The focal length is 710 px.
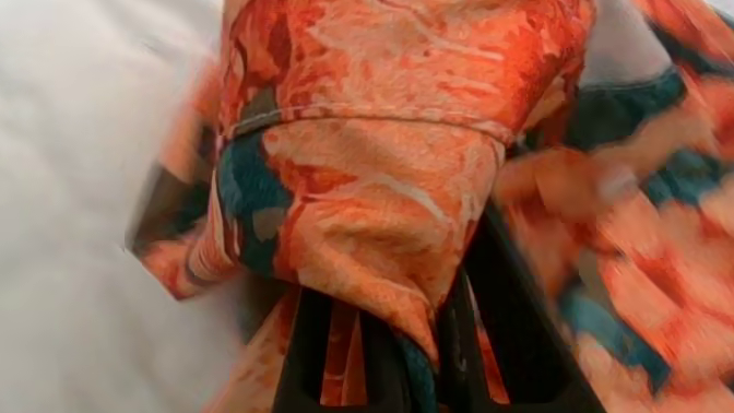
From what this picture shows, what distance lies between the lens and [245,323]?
0.986 feet

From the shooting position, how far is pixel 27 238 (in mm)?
290

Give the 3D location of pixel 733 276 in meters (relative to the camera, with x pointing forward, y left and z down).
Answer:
(0.356, -0.181, 0.035)

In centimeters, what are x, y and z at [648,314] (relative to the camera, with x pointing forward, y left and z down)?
(32.9, -12.9, 5.0)

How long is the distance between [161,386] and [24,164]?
0.114 meters

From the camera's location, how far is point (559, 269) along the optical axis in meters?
0.317

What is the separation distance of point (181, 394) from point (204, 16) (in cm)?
18.5

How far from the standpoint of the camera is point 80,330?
28.5cm

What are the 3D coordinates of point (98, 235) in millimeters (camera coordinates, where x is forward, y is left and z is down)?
(300, 116, 13)

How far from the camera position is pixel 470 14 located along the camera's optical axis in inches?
3.53

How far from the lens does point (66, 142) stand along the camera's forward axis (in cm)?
31.3

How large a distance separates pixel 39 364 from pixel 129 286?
1.83 inches

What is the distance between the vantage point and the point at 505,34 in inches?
3.59

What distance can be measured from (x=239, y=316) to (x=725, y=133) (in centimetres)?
27.2

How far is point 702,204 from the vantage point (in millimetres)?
365

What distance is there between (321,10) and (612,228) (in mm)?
281

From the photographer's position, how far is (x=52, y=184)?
0.995ft

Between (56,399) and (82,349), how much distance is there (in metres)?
0.022
